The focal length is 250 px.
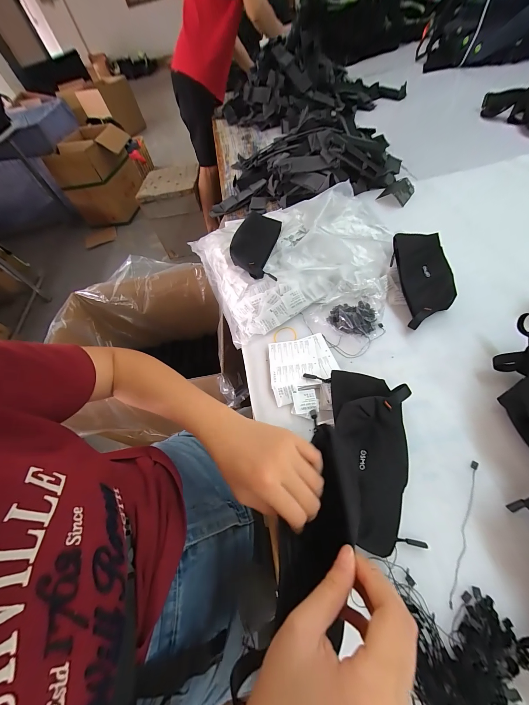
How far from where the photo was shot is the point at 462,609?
28.1 cm

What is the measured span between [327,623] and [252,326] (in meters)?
0.433

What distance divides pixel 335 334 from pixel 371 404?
17.4 centimetres

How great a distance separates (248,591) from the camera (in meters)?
0.342

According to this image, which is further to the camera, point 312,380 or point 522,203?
point 522,203

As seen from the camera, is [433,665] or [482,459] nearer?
[433,665]

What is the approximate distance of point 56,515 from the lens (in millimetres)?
190

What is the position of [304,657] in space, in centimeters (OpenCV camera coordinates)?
(2.4, 18.1, 14.9)

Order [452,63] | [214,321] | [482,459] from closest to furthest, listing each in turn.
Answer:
[482,459] → [214,321] → [452,63]

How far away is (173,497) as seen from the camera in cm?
30.8

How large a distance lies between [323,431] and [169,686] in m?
0.270

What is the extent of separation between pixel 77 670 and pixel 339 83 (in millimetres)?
2111

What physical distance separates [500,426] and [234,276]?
1.770 feet

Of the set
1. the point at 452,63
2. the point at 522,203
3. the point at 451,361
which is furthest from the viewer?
the point at 452,63

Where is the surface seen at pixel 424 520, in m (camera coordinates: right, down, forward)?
(0.210, 0.221, 0.328)

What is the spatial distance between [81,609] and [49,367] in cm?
20.1

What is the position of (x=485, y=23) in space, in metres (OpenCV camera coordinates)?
(1.073, -1.594, 1.213)

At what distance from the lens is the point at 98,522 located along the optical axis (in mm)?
215

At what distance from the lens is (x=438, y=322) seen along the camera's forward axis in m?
0.485

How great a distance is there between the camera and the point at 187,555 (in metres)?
0.281

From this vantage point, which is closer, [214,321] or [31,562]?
[31,562]

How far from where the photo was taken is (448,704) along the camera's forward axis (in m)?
0.240

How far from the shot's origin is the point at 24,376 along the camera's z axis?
22.8 cm
